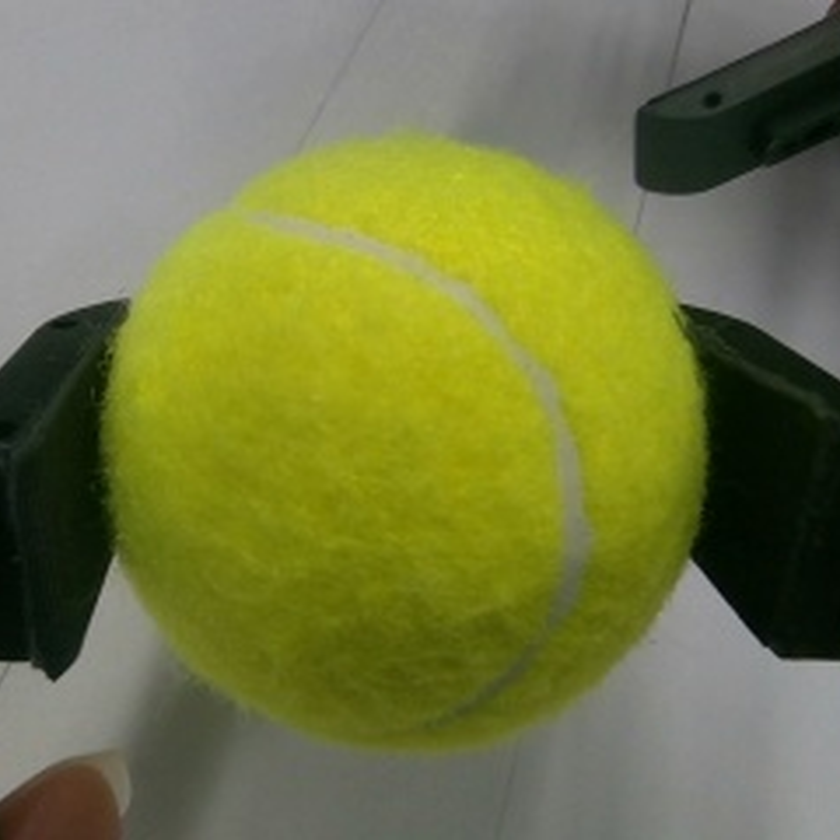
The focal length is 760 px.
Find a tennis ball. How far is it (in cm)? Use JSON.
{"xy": [404, 425], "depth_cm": 6.3}
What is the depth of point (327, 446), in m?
0.07
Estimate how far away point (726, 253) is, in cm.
21.5
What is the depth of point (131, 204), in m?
0.18
